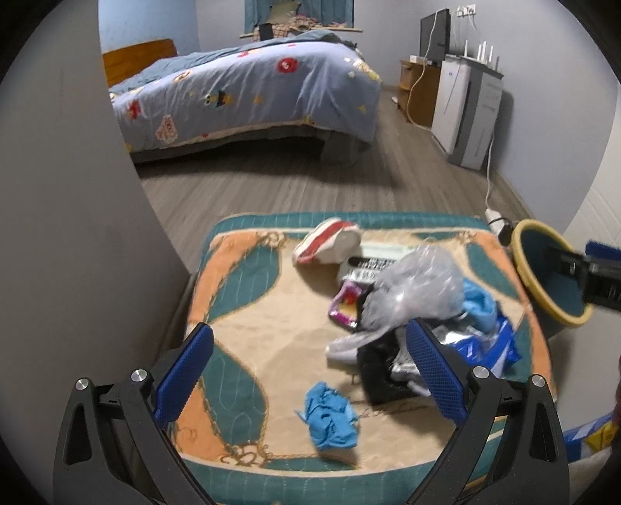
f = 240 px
Distance of the crumpled blue wad at (330, 416) from camera < 90 millimeters?
=> no
Not the pixel distance, the real one: how far is the patterned cushion at (241, 311) from the crumpled blue wad at (330, 416)?
=> 169 millimeters
Which object has the greater depth, the white appliance at (466, 109) or the patterned cushion at (241, 311)?
=> the white appliance
How much is the distance from the surface at (282, 429) to the white appliance at (466, 109)?
=> 1352 millimeters
Which is closer to the camera if you compare the blue quilt at (252, 93) and the surface at (169, 303)?
=> the surface at (169, 303)
